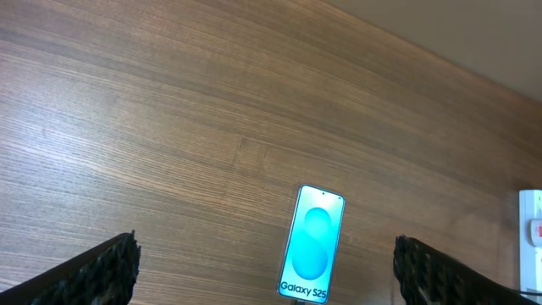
In this wrist-cam shot, is the phone on the left or the right side of the fingers? Right.
How far back from the lens is the phone? Round it. 0.38 m.
